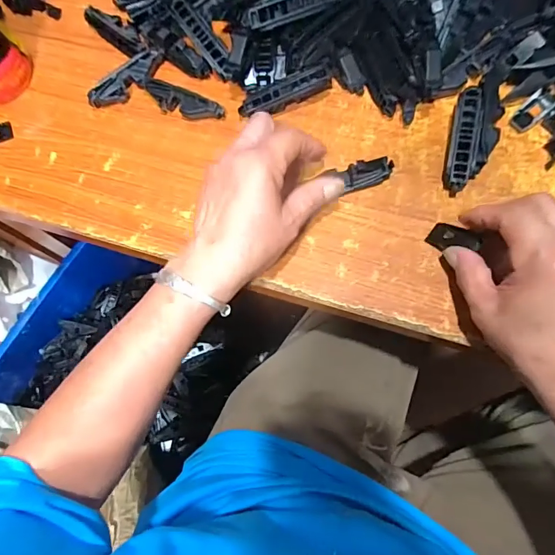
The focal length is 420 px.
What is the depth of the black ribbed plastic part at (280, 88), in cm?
35.9
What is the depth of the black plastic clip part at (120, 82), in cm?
38.7
